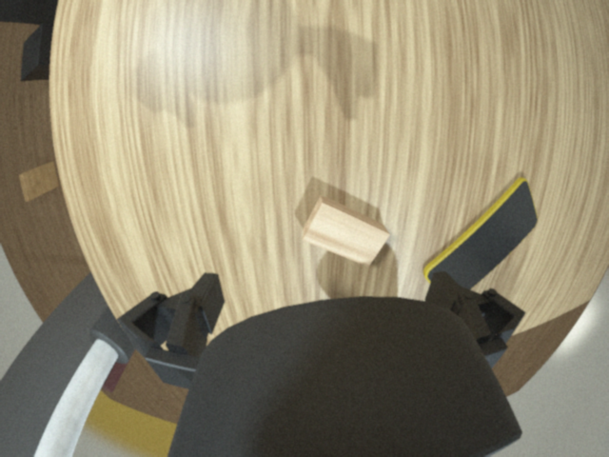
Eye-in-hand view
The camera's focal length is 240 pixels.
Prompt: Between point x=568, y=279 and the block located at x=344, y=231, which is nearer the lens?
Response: the block located at x=344, y=231

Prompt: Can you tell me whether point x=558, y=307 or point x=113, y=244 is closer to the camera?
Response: point x=113, y=244

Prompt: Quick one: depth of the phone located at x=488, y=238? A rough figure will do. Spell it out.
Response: nineteen centimetres

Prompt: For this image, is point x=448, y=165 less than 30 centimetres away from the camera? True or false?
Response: true

